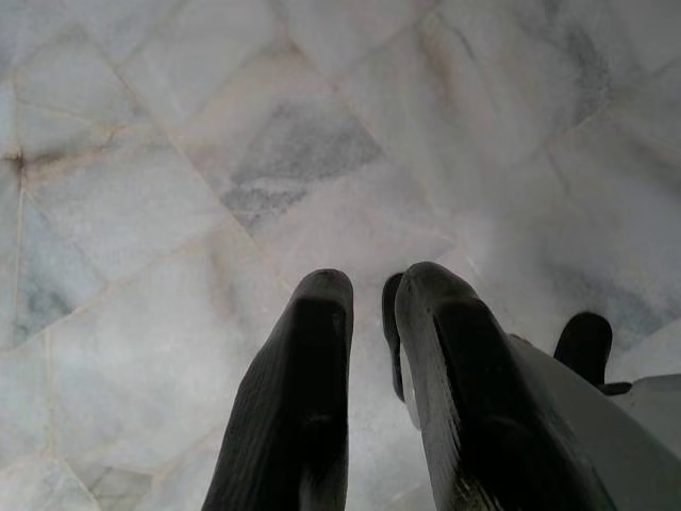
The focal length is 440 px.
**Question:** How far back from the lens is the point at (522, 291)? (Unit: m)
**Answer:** 0.670 metres, roughly.

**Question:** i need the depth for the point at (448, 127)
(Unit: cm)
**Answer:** Close to 68.0 centimetres.

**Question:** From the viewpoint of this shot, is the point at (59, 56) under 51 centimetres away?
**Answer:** No

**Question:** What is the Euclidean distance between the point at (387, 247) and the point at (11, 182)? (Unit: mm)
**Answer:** Looks like 640 millimetres.

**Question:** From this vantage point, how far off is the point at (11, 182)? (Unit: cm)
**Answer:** It's roughly 72.4 centimetres from the lens.

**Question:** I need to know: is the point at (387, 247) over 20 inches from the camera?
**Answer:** Yes

